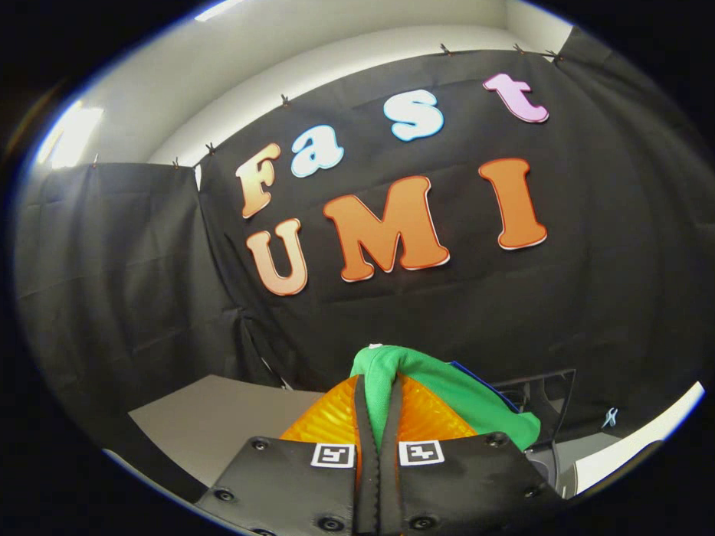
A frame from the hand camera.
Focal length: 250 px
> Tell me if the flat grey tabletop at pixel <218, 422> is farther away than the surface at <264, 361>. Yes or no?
No.
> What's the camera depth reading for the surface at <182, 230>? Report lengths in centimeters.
112.4
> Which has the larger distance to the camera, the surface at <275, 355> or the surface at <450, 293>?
surface at <275, 355>
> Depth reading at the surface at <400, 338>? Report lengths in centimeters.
87.7
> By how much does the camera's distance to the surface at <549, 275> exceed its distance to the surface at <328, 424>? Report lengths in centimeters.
53.2
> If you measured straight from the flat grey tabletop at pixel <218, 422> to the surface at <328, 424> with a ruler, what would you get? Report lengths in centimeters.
42.6
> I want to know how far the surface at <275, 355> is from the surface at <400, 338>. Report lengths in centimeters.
73.7
